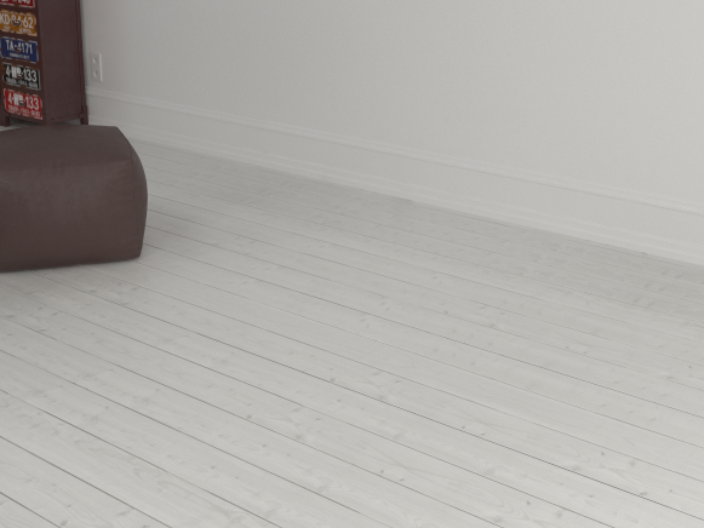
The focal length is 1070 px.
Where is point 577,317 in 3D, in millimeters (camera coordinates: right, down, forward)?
(677, 160, 3288)

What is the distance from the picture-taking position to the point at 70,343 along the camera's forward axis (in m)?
3.06

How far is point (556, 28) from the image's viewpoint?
3814 millimetres

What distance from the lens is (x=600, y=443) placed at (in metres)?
2.59

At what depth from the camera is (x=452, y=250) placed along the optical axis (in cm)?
384

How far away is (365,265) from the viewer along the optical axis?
12.1 ft

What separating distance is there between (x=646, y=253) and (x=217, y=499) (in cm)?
207

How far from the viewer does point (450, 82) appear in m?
4.14

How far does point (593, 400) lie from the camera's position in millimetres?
2796

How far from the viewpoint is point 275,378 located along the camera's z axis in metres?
2.87

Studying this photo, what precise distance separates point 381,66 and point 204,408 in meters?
2.04

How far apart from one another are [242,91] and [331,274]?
153cm

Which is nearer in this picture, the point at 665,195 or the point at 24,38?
the point at 665,195

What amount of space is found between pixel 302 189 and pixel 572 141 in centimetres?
118

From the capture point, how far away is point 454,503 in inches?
92.3

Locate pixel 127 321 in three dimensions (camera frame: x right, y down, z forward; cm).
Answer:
(-67, 17, 321)

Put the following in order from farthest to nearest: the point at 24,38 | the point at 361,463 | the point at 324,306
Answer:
1. the point at 24,38
2. the point at 324,306
3. the point at 361,463

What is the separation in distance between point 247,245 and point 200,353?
2.95 feet

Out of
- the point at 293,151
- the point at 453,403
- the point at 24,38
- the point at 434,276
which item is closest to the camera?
the point at 453,403

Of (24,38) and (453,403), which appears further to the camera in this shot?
(24,38)

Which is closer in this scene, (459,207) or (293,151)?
(459,207)

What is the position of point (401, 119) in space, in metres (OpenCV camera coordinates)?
(0.20, -0.59, 4.33)

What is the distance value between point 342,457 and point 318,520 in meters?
0.26
